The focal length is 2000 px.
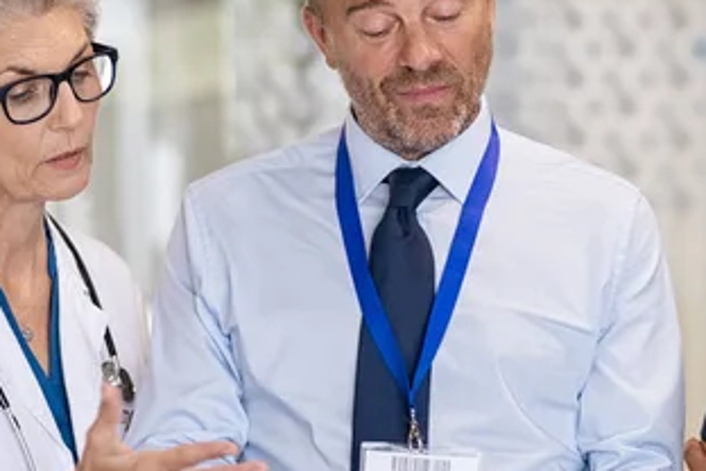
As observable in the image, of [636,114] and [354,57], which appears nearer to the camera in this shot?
[354,57]

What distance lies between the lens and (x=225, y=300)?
3.06 meters

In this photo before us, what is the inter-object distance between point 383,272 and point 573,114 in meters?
2.99

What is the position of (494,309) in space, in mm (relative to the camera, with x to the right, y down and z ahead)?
(210, 109, 2972)

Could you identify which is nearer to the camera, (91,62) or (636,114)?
(91,62)

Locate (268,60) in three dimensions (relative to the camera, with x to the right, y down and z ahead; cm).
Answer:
(-25, -51, 583)

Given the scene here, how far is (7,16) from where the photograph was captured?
10.0 feet

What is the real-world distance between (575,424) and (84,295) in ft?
2.70

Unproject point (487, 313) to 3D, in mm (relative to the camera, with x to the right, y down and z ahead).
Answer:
(200, 116, 2968)

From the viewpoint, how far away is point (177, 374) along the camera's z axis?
2992 millimetres

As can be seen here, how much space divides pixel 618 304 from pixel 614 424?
0.18 meters

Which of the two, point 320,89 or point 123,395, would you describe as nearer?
point 123,395

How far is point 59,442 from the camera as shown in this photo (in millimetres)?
3056

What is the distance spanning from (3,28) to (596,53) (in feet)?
10.3

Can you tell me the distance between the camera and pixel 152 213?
602 cm

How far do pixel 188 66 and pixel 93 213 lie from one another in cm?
53

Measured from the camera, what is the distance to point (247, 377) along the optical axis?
3.01m

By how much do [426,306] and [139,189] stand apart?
10.4 feet

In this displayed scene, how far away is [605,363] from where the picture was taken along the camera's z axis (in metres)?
2.96

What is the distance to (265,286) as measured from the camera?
3034mm

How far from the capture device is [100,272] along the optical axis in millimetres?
3340
